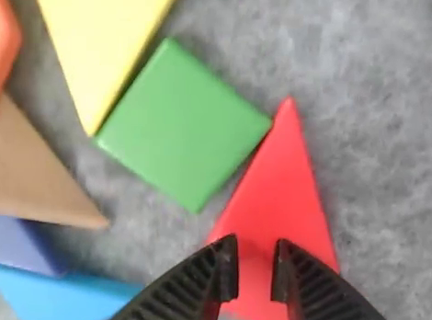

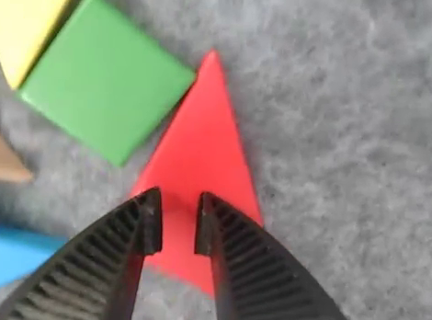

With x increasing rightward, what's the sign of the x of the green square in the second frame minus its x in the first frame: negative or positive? Negative
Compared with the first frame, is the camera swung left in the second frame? No
